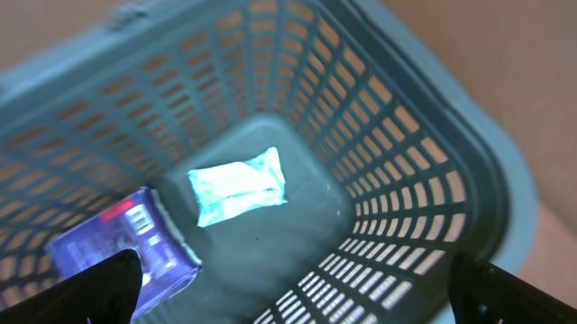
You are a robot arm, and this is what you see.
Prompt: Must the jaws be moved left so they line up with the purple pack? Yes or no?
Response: Yes.

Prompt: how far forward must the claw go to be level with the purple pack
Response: Approx. 205 millimeters.

